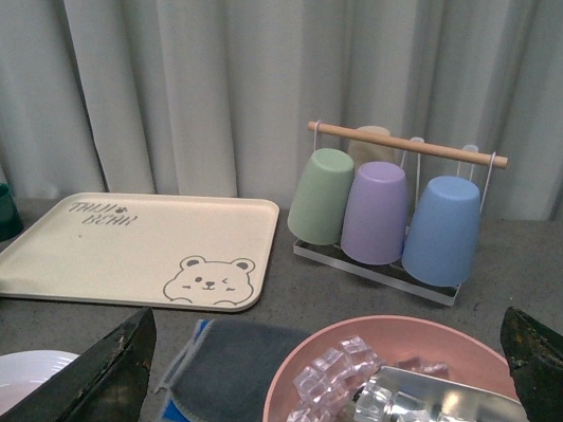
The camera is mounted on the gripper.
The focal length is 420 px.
<question>Determine the length of the purple cup @ (376, 213).</question>
<answer>about 12.0 cm</answer>
<question>Could you tell me the width of the purple cup @ (376, 213)?</question>
<answer>about 7.0 cm</answer>
<question>Would you say the purple cup @ (376, 213) or the pink bowl @ (286, 386) is farther from the camera?</question>
<answer>the purple cup</answer>
<question>Which one is closer to the lens, the blue cup @ (441, 228) or the rack @ (407, 143), in this image?</question>
<answer>the blue cup</answer>
